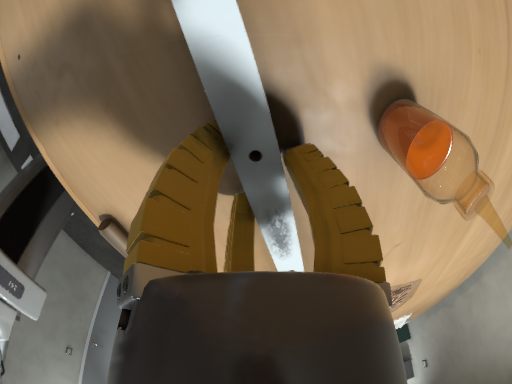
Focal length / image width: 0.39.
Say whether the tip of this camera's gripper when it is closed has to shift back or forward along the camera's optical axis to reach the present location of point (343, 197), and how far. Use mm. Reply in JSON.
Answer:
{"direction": "back", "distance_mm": 52}

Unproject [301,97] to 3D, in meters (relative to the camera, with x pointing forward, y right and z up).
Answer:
(0.118, 0.029, 0.061)

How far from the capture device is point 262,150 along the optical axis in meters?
0.10

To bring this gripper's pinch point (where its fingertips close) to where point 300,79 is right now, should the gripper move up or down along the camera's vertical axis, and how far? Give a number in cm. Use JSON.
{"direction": "up", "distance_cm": 5.5}

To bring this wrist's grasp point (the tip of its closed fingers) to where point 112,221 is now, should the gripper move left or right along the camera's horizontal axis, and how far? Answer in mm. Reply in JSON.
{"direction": "left", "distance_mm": 158}

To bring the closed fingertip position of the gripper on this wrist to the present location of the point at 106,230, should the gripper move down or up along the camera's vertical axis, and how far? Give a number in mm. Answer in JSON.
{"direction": "down", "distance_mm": 58}

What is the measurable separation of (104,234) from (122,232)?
0.88 inches

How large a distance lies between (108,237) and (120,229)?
0.058ft

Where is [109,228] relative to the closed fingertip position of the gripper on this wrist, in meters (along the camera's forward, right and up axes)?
(0.043, -0.158, -0.055)

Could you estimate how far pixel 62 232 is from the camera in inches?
59.51

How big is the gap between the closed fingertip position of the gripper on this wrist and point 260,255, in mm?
134

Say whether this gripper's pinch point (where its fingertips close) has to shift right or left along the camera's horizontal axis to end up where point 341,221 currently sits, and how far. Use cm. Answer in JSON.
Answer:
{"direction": "right", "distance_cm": 3.5}

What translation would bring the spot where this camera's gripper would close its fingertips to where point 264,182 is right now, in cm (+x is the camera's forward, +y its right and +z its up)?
(-2.3, 0.6, -1.0)

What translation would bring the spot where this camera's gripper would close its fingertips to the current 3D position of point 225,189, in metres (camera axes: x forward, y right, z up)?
(0.032, -0.024, -0.014)

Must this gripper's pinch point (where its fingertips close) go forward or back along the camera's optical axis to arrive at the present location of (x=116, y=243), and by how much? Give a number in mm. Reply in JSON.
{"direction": "forward", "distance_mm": 53}

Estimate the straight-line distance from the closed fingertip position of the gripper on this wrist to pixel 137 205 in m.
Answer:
0.13

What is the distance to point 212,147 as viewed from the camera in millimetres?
93

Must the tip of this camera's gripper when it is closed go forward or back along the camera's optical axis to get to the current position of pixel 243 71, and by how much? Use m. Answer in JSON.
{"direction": "back", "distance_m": 0.061}

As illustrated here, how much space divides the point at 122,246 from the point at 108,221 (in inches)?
1.31

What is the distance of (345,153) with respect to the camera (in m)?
0.14
